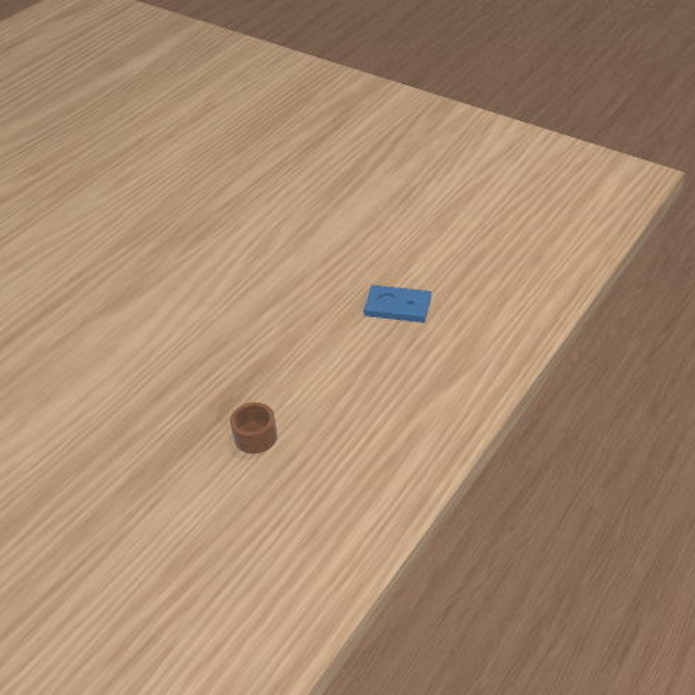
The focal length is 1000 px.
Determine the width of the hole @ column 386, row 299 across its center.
2.0 cm.
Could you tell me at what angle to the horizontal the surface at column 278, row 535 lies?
0 degrees.
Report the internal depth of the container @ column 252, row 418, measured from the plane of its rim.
1.9 cm.
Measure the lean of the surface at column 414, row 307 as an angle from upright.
88 degrees.
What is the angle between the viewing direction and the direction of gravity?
46 degrees.
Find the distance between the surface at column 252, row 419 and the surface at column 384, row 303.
19.8 cm.
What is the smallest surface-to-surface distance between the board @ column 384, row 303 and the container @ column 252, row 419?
16.7 cm.
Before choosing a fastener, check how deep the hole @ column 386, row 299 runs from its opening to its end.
0.3 cm.
